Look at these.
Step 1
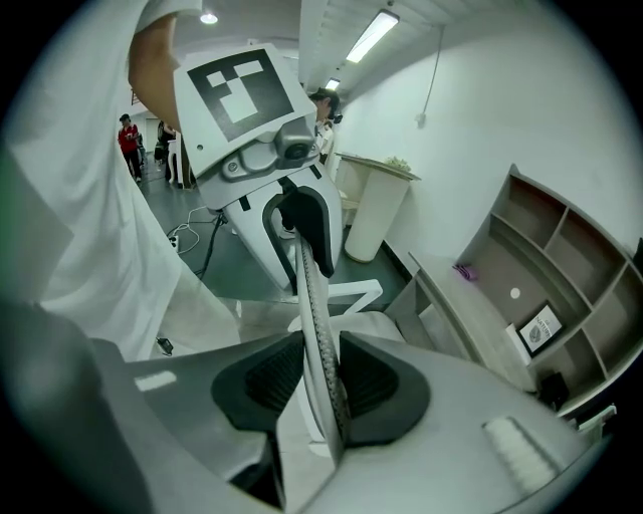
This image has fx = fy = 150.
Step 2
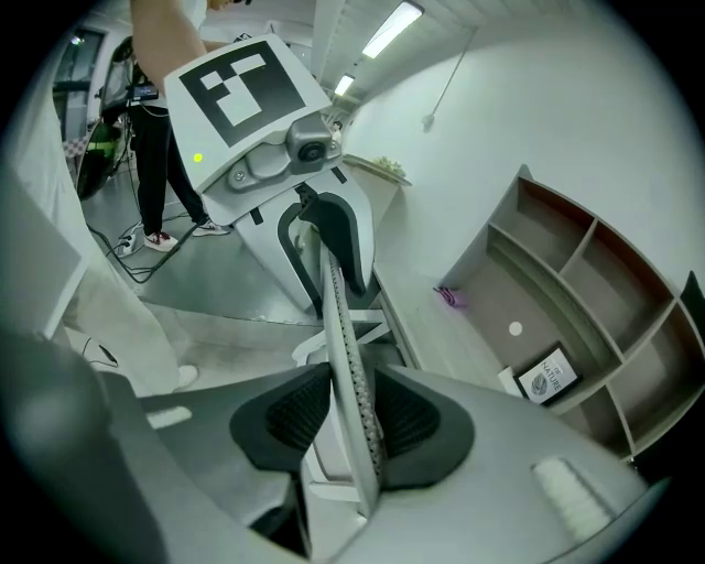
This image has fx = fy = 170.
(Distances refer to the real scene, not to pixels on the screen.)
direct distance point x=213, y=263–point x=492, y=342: 143 cm
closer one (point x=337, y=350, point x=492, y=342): point x=337, y=350
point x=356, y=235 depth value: 13 cm
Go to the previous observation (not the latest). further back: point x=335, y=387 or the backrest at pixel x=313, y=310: the backrest at pixel x=313, y=310
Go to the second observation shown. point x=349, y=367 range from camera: 9 cm
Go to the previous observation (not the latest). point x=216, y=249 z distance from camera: 97 cm
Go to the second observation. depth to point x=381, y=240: 133 cm
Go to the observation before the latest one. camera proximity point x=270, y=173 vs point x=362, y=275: point x=270, y=173
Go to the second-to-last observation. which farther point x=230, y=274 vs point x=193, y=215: point x=193, y=215
